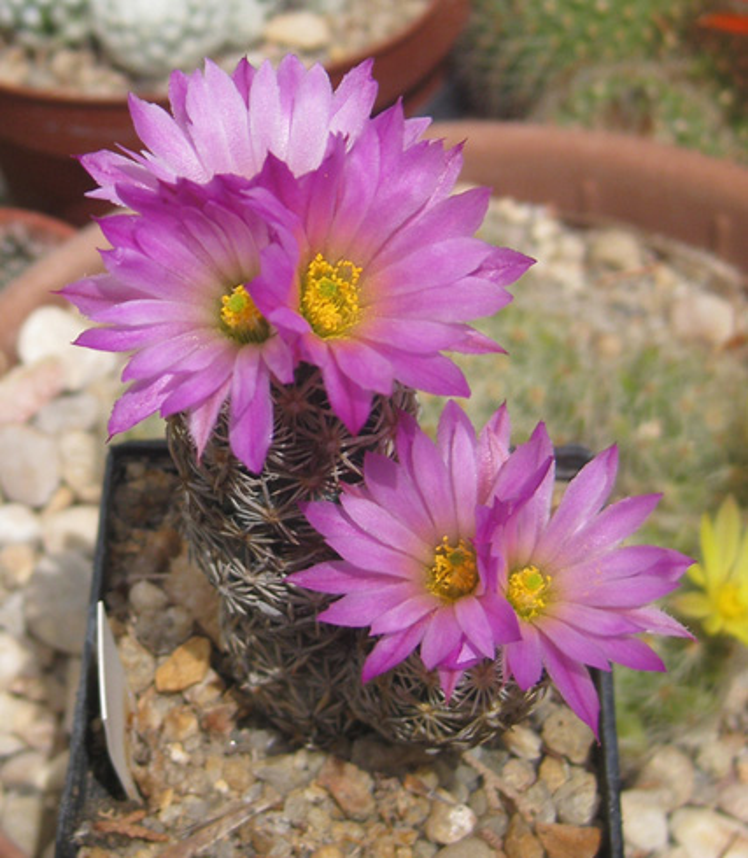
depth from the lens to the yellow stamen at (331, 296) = 8.8 in
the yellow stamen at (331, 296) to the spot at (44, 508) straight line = 6.7 in
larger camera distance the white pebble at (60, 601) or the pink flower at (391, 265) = the white pebble
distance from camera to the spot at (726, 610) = 12.6 in
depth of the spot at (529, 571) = 9.5 in
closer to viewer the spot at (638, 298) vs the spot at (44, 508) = the spot at (44, 508)
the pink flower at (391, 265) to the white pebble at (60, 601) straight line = 6.0 in
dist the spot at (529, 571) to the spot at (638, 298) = 8.7 in
